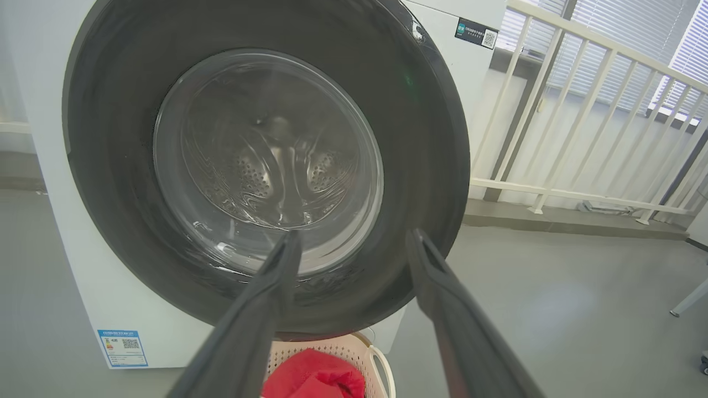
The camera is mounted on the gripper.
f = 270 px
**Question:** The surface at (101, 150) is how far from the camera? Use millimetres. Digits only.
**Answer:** 301

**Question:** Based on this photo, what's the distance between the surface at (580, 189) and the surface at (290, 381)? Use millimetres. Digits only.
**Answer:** 2018

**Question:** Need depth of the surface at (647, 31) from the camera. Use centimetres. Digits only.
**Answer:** 129.3

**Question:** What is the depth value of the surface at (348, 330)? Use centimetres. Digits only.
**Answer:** 37.9

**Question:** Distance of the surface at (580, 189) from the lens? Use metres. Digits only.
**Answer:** 1.687

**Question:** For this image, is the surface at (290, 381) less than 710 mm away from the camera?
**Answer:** Yes

